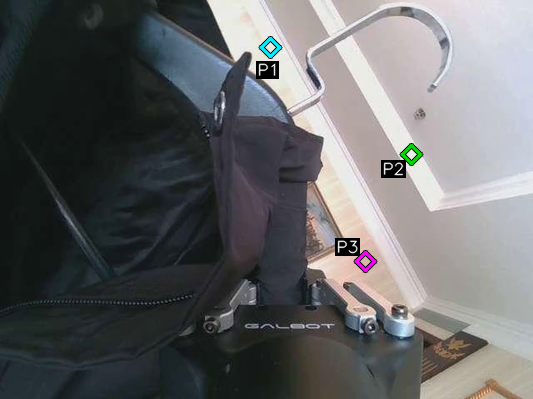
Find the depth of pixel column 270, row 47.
about 3.95 m
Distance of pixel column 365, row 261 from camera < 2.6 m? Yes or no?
no
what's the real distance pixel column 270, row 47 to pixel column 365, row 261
about 2.78 m
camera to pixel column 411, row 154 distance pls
about 2.75 m
